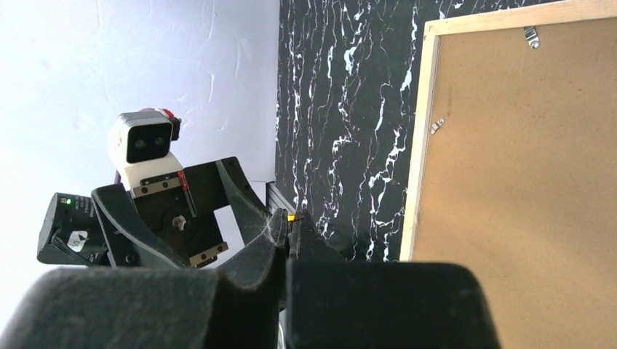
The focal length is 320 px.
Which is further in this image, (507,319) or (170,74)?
(170,74)

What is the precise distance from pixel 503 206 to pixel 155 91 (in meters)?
0.625

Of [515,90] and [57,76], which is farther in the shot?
[57,76]

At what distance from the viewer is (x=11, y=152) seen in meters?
0.557

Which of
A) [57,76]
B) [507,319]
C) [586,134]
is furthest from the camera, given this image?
[57,76]

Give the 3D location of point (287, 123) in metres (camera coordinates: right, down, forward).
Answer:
(-0.050, -0.123, 0.715)

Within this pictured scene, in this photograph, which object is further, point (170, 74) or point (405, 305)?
point (170, 74)

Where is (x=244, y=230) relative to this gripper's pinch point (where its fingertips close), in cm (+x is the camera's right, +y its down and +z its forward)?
(-5.8, 3.6, 17.4)

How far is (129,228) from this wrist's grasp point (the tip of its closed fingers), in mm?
155

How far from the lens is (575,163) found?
0.252 meters

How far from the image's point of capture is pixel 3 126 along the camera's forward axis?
0.536 m

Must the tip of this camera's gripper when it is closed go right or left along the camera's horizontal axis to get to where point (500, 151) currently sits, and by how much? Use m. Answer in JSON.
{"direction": "right", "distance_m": 0.193}

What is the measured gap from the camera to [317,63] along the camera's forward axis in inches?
22.36

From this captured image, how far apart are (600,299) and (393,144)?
0.867ft

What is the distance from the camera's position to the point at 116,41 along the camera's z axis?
1.837 feet

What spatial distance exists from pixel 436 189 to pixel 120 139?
1.105ft

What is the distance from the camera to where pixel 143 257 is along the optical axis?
0.820 feet

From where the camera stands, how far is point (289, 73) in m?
0.664

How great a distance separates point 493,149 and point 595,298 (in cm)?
14.7

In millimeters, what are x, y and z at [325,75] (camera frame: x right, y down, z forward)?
(29, -179, 553)

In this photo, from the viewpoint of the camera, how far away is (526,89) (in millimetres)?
273

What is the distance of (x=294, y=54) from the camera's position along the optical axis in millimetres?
635

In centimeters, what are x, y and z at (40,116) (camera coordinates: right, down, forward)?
(-47.8, -10.9, 55.4)

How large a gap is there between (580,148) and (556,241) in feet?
0.271

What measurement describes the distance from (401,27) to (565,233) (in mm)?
286

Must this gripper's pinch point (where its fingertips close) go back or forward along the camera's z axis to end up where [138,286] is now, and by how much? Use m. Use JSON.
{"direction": "back", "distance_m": 0.117}

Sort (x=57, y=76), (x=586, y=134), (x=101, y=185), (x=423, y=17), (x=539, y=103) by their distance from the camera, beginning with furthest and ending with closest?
(x=101, y=185)
(x=57, y=76)
(x=423, y=17)
(x=539, y=103)
(x=586, y=134)
